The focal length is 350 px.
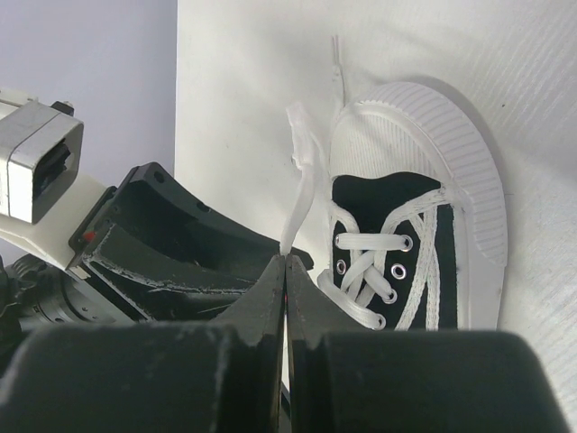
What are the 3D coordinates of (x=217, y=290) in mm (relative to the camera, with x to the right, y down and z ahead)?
(-38, 37, 187)

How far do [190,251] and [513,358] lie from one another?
21.5cm

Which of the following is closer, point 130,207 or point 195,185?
point 130,207

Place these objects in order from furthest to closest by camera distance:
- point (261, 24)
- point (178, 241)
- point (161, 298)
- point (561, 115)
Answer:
point (261, 24), point (178, 241), point (161, 298), point (561, 115)

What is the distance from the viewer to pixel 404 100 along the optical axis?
0.175m

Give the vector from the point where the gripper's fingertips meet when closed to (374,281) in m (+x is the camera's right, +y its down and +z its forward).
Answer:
(0.047, 0.015, 0.040)

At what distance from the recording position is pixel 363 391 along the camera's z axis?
0.030m

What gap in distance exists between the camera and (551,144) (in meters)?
0.155

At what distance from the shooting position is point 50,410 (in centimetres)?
2.9

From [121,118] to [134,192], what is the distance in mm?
449

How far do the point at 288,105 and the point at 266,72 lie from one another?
1.76 inches

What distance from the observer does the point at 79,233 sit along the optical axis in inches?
7.13

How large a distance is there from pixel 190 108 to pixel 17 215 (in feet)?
1.193

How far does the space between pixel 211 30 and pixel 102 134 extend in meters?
0.305

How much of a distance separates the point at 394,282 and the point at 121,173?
0.607 metres

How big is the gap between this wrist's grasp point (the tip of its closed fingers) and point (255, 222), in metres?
0.256

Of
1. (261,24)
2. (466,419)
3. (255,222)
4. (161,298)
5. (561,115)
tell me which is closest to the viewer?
(466,419)

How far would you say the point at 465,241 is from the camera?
16.5 cm

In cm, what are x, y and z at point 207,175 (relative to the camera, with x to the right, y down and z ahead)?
(-11.4, -6.4, 49.2)

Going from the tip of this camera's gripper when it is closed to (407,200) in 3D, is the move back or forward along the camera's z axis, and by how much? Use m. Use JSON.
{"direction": "forward", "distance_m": 0.025}

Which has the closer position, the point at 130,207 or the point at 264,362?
the point at 264,362

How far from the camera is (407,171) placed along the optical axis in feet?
0.573

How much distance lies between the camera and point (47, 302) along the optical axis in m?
0.211

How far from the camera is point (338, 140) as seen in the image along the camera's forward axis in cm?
20.7

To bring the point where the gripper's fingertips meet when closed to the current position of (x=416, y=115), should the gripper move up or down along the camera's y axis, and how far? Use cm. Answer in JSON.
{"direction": "up", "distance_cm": 6.9}

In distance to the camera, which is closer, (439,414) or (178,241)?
(439,414)

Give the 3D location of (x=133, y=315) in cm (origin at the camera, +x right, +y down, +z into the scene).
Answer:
(-8.5, 5.1, 19.1)
